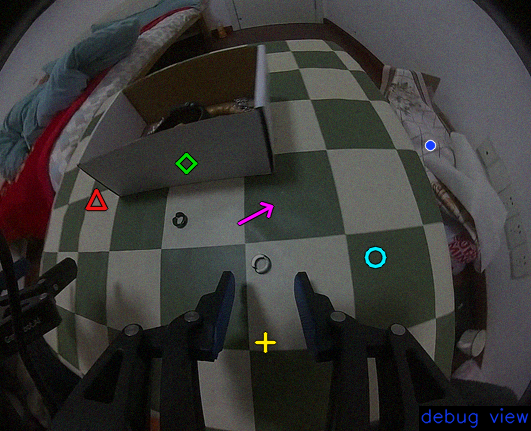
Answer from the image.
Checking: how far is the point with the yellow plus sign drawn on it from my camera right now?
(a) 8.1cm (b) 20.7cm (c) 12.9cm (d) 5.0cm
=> c
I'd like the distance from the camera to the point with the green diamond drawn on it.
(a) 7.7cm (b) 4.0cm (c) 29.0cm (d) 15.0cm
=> d
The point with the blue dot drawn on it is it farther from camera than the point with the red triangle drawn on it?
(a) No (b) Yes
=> b
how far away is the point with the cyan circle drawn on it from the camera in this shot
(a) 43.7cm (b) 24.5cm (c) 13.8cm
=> c
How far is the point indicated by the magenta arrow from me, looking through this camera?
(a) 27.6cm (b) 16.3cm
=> b
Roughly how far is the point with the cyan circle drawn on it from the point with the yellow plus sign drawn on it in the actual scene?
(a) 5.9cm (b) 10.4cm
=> b
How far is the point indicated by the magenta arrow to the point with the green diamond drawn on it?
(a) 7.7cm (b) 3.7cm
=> a
